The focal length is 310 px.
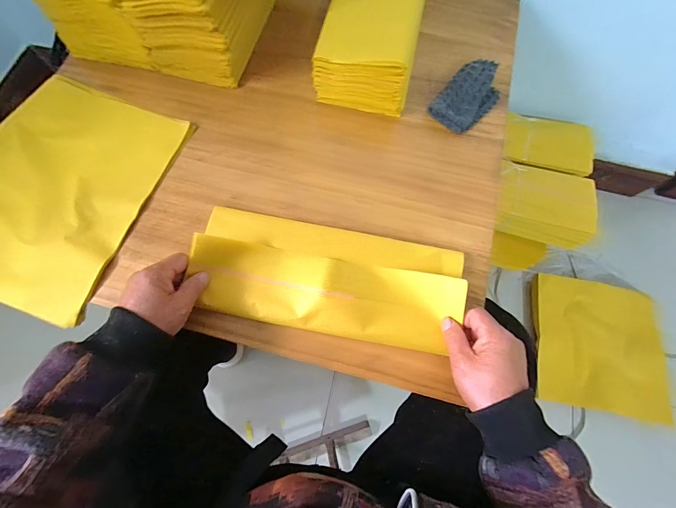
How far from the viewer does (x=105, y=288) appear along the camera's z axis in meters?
0.371

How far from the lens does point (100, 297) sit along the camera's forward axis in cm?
36.9

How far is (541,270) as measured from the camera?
85.1 cm

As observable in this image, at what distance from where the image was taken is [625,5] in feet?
2.659

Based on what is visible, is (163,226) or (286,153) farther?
(286,153)

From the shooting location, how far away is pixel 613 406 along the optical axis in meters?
0.747

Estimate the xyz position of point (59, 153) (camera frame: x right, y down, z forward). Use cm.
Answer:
(-38.2, -13.8, 42.1)

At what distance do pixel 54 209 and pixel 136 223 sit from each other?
10.2 cm

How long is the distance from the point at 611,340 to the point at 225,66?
3.300 feet

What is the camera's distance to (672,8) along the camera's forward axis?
75.2 cm

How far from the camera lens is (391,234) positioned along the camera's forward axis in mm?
401

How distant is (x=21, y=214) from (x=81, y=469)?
0.317 metres

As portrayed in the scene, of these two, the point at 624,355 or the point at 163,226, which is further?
the point at 624,355

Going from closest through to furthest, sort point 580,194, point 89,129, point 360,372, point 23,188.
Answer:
point 360,372 → point 23,188 → point 89,129 → point 580,194

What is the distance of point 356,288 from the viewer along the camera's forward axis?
0.347 m

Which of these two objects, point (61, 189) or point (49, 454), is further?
point (61, 189)

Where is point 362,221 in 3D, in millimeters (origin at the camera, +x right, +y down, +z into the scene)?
(33, -43, 407)

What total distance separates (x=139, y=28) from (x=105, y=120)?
0.131m

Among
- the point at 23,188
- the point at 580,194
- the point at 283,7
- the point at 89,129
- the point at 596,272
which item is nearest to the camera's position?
the point at 23,188

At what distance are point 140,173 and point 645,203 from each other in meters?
1.377

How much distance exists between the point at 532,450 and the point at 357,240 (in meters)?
0.261

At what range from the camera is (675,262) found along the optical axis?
1027 millimetres

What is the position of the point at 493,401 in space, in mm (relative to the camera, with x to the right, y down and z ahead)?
(137, 130, 271)
